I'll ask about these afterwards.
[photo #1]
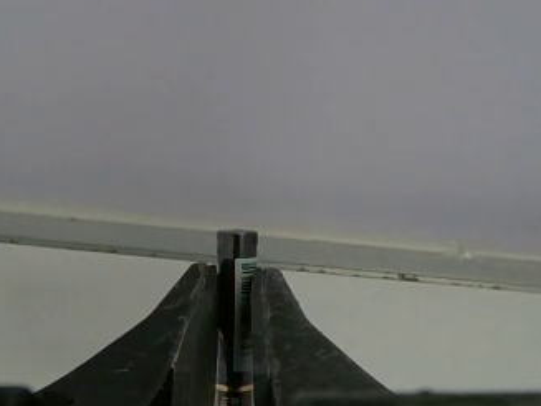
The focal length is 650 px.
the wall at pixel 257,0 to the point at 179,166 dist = 14 centimeters.
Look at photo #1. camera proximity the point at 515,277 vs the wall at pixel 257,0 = The wall at pixel 257,0.
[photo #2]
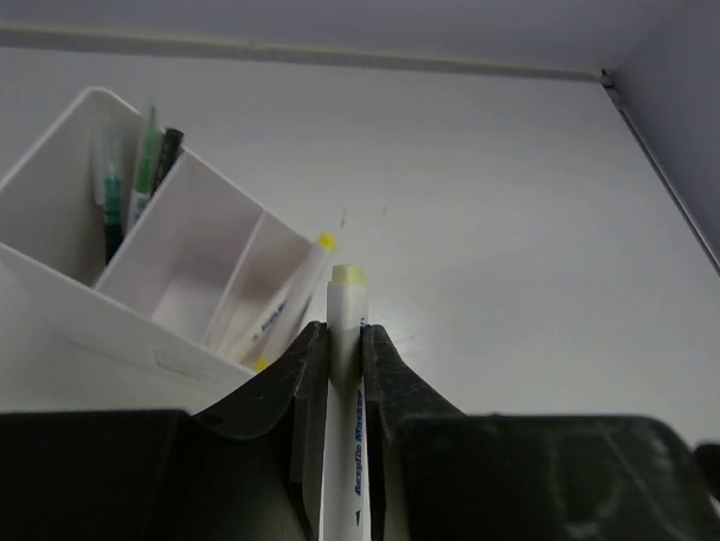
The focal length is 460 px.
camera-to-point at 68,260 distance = 26 centimeters.
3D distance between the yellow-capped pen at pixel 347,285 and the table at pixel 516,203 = 39 centimeters.
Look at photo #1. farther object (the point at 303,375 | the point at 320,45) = The point at 320,45.
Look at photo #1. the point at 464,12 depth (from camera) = 35 centimeters.
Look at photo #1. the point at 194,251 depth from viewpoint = 46 centimeters.
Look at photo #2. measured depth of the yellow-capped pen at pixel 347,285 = 14 centimeters.
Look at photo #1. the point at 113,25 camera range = 37 centimeters.
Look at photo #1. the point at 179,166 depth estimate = 45 centimeters.
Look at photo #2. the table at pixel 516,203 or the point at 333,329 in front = The point at 333,329.
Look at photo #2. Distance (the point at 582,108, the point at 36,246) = 64 centimeters.
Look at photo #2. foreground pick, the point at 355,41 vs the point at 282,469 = The point at 282,469.
